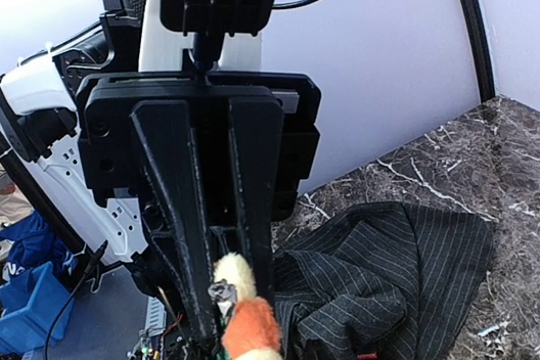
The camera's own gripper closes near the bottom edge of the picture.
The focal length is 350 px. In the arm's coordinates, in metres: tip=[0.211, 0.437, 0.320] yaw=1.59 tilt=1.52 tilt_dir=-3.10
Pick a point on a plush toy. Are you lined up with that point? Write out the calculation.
Plush toy: pixel (252, 333)
Spot straight below the gripper: below the picture
Error right in the picture ≈ 0.013 m
Error up in the picture ≈ -0.016 m, ignoring height (the point only appears above the landing spot because of the viewpoint)
Picture right, in the arm's axes = (cos(yaw), sin(yaw)) = (cos(1.59), sin(1.59)) = (-0.019, 1.000)
Picture up, in the arm's axes = (-sin(yaw), cos(yaw)) = (-1.000, -0.019)
Move = error right × picture right + error up × picture up = 0.013 × (-0.019, 1.000) + (-0.016) × (-1.000, -0.019) = (0.016, 0.013) m
Target = tip + move = (0.211, 0.437) + (0.016, 0.013) = (0.227, 0.450) m
Distance to move = √(0.016² + 0.013²) = 0.021 m
Lined up (within 0.02 m)? 0.021 ≥ 0.02, so no
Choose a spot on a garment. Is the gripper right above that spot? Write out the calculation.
Garment: pixel (384, 280)
Spot straight below the gripper: below the picture
Error right in the picture ≈ 0.065 m
Error up in the picture ≈ 0.208 m
Picture right, in the arm's axes = (cos(yaw), sin(yaw)) = (cos(1.59), sin(1.59)) = (-0.019, 1.000)
Picture up, in the arm's axes = (-sin(yaw), cos(yaw)) = (-1.000, -0.019)
Move = error right × picture right + error up × picture up = 0.065 × (-0.019, 1.000) + 0.208 × (-1.000, -0.019) = (-0.209, 0.061) m
Target = tip + move = (0.211, 0.437) + (-0.209, 0.061) = (0.002, 0.498) m
Distance to move = √((-0.209)² + 0.061²) = 0.218 m
Lined up (within 0.02 m)? 0.218 ≥ 0.02, so no
